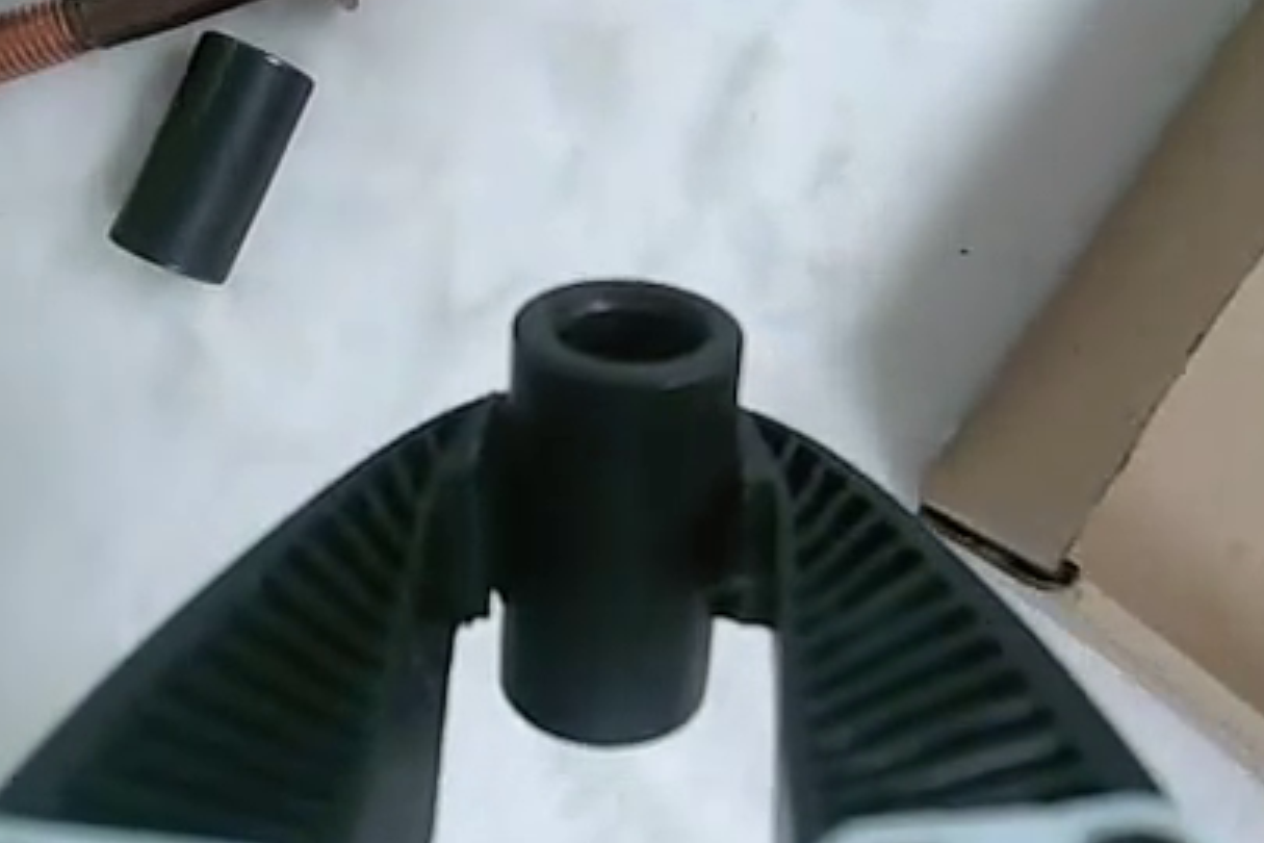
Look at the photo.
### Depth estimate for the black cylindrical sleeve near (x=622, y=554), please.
11.7 centimeters.

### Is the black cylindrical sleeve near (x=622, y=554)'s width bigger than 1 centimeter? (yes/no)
Yes.

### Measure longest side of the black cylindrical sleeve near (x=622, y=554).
4.1 centimeters.

